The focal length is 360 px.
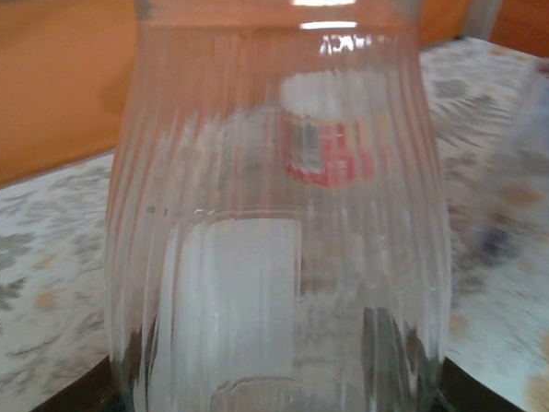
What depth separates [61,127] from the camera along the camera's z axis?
44.8 cm

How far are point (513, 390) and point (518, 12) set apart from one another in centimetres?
69.1

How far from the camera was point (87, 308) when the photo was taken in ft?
0.94

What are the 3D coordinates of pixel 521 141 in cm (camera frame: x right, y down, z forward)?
(29.6, -7.7, 43.2)

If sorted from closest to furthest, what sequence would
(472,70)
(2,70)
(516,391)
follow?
(516,391)
(2,70)
(472,70)

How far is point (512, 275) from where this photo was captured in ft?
0.96

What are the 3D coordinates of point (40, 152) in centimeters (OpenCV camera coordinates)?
(-30.1, -6.9, 45.2)

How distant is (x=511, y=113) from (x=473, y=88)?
0.262ft

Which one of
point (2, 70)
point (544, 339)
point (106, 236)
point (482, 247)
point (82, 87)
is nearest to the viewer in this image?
point (544, 339)

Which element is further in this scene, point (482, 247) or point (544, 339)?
point (482, 247)

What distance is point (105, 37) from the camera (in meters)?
0.42

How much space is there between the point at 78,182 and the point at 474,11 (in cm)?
76.8

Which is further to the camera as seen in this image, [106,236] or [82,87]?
[82,87]

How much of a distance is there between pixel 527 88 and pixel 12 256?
2.247 feet

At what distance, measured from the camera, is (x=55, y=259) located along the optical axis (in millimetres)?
325

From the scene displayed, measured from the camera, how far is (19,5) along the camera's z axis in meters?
0.36

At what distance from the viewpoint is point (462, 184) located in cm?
37.9

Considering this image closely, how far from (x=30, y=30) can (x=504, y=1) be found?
2.522 feet

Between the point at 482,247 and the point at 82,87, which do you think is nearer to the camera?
the point at 482,247

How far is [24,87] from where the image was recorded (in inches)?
15.83

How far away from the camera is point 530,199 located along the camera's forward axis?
0.36 meters

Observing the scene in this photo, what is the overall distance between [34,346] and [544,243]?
42.6 centimetres

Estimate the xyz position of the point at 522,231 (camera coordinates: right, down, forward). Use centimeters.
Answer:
(22.5, 2.3, 32.7)
